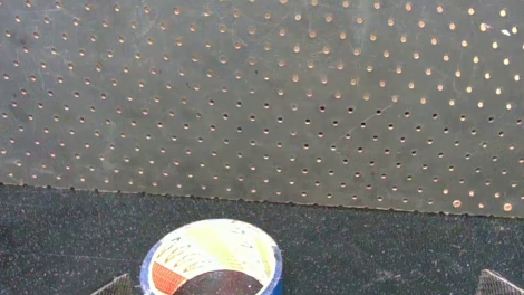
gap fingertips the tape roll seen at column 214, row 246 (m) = 0.202
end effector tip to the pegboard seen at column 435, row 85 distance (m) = 0.271
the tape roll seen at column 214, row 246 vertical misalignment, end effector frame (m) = down: 0.117
